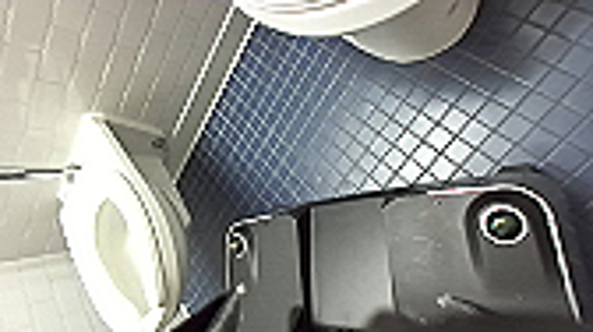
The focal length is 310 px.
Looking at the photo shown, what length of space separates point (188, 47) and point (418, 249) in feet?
3.100

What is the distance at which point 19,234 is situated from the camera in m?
1.078

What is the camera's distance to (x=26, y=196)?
100.2 centimetres

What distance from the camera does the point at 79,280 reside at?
1.216 m

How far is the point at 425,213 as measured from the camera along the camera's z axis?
19.24 inches

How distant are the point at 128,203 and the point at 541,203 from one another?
83.6 cm

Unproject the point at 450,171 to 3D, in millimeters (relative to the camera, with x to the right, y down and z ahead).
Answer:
(381, 6, 724)

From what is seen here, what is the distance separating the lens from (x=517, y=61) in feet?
2.095

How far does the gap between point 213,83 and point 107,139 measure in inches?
17.96

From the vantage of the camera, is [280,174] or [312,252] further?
[280,174]

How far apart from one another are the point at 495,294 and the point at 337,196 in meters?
0.518

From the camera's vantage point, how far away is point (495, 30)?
0.663m

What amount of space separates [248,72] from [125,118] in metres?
0.459

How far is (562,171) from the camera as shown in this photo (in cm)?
59.6

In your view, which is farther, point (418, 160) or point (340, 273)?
point (418, 160)

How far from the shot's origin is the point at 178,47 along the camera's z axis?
1021 mm

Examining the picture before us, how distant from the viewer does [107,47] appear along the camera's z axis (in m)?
0.877

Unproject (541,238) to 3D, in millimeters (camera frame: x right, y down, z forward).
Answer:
(334, 92, 402)

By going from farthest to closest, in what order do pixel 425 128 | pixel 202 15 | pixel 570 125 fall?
pixel 202 15 > pixel 425 128 > pixel 570 125

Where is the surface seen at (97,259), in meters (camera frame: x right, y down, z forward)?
(-0.561, 0.267, 0.901)

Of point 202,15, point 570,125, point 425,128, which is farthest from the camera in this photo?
point 202,15

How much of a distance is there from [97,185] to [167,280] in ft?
1.160

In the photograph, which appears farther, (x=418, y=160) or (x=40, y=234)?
(x=40, y=234)
